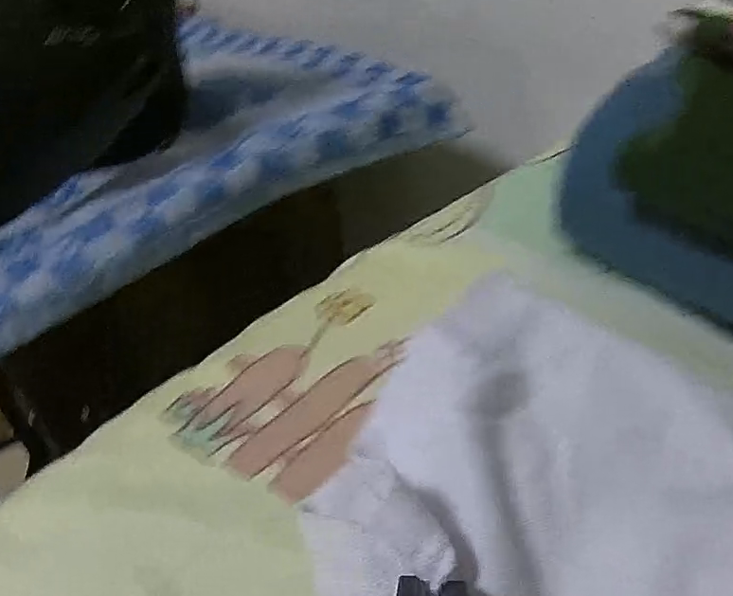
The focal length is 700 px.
> The spot at pixel (195, 129) — depth, in mm?
Approximately 442 mm.
> In this picture, how far from the camera is the spot at pixel (297, 370), in mm?
Approximately 244 mm.
> Which is the more faraway one, the spot at pixel (475, 361) or the spot at pixel (115, 284)?
The spot at pixel (115, 284).
> Range to the spot at pixel (182, 207), in mm?
Approximately 377 mm.
> Depth reading at the spot at pixel (371, 389), in mm?
Approximately 234 mm.
> Tell me the distance between the camera and the spot at pixel (420, 116). In mm, please.
Approximately 471 mm.
> Could you tell me how far apart the spot at pixel (297, 370) and the spot at pixel (420, 116) really are, in mm?
Approximately 278 mm.
